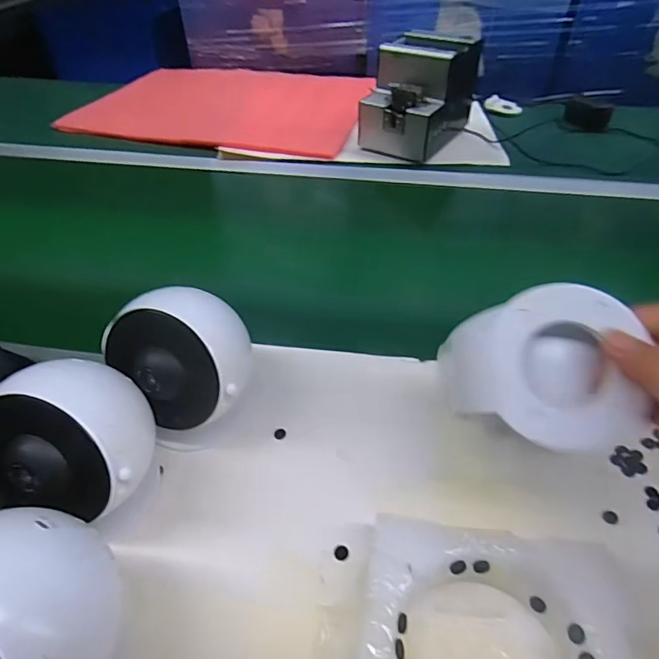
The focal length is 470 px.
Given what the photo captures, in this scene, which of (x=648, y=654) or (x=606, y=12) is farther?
(x=606, y=12)

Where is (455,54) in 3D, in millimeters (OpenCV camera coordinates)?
(186, -406, 696)

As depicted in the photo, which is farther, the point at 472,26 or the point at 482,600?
the point at 472,26

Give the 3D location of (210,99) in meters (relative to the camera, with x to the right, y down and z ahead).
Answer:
(-0.264, -0.510, 1.034)

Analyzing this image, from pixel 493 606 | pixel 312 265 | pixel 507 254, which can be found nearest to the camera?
pixel 493 606

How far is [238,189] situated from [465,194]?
600mm

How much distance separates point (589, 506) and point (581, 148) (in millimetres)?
682

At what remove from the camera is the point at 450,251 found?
121.1 cm

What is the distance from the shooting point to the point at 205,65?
1099 millimetres

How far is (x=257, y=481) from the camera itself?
0.372m

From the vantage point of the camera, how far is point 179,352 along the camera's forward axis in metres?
0.330

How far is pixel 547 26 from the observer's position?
981mm

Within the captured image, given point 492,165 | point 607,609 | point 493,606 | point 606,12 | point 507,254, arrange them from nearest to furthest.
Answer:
1. point 607,609
2. point 493,606
3. point 492,165
4. point 606,12
5. point 507,254

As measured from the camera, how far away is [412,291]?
129.0 centimetres

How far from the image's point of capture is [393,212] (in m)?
1.219

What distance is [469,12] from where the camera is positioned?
978 mm

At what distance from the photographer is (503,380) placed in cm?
25.6

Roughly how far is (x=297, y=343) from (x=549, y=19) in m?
1.004

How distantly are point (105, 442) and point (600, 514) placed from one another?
1.143 ft

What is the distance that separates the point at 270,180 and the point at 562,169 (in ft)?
2.373

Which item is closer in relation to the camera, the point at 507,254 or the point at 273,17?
the point at 273,17

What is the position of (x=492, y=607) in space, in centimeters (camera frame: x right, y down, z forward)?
(10.5, 18.0, 30.6)

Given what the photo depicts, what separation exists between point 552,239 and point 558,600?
1073 millimetres
